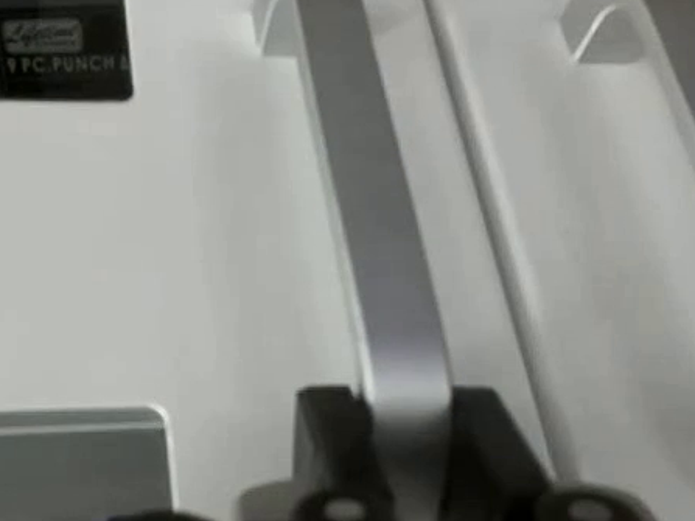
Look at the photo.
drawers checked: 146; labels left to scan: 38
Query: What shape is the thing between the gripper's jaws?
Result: It is a long, flat strip.
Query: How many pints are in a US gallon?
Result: Eight pints
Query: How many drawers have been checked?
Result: 146 drawers have been checked.
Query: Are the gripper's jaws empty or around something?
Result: They are around something.
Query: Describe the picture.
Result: A black gripper is around a long silver-grey bar in front of a smooth whitish surface with a dark label in the top left corner.
Query: So how far away from us is the silver handle at (x=356, y=145) in this picture in cm?
Result: Roughly 19.5 cm
